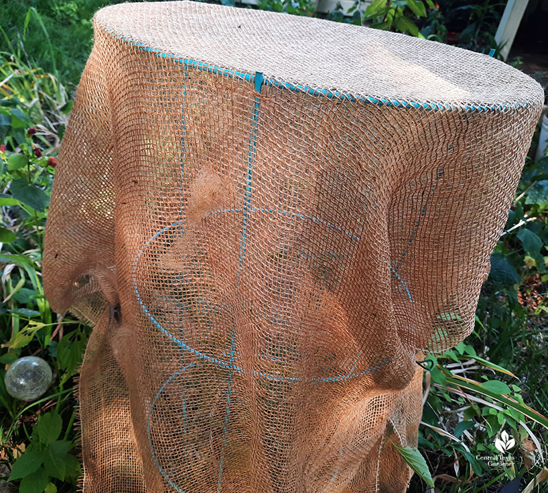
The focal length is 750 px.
Judging by eye, the point at 150,196 is 79 centimeters from the camera.
The range from the camera to the silver gazing ball at 28,378 is 106 centimeters.
The Euclidean distance from the green leaf at 490,365 to the silver gazing ball at 28,378 measures 69 centimeters.
The green leaf at 490,365 appears at a camera distance of 116 centimeters.
The distance from the point at 469,217 to the point at 150,196 is 33 centimeters.
The distance of the point at 243,216 from the point at 81,172 is about 23 centimeters.
From the camera, the point at 81,172 is more distant than the point at 243,216 by 12 centimeters.
From the lens, the point at 469,217 is about 76 centimeters away.
